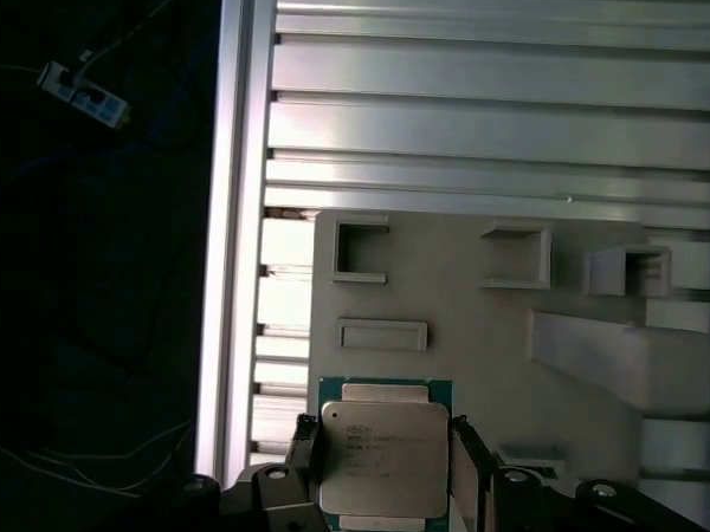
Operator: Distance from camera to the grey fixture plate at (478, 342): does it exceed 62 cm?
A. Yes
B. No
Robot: B
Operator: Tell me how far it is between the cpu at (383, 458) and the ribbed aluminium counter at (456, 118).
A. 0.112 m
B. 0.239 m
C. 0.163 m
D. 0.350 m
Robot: B
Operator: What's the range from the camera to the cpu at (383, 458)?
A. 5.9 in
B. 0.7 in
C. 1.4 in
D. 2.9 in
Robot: A
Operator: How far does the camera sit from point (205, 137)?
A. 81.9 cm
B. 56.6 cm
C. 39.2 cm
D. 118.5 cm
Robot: D
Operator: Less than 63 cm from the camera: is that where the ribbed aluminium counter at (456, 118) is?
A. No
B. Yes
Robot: B
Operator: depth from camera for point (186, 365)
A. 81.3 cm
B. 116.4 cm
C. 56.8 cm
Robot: B
